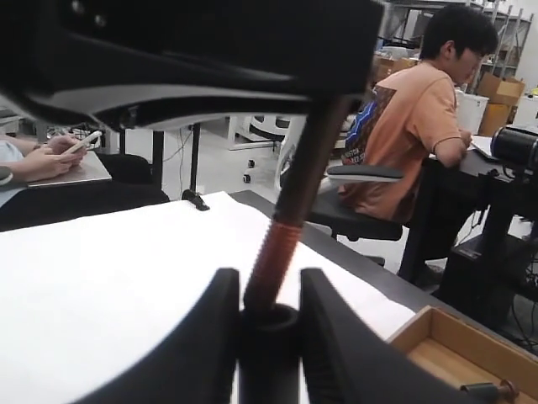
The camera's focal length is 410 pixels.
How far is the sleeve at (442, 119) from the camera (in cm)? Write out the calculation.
Actual size ~ 19.9 cm
Edge pixels: (420, 97), (460, 137)
Size in pixels = sqrt((460 - 420)**2 + (137 - 97)**2) = 57 px
Depth = focal length * actual size / size in pixels = 410 * 19.9 / 57 = 143.1 cm
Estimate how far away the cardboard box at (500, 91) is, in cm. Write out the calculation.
Actual size ~ 30.0 cm
Edge pixels: (498, 103), (502, 80)
Size in pixels = sqrt((502 - 498)**2 + (103 - 80)**2) = 23 px
Depth = focal length * actual size / size in pixels = 410 * 30.0 / 23 = 534.8 cm
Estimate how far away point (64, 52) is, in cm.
8.6
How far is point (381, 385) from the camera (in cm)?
6.4
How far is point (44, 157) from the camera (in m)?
1.182
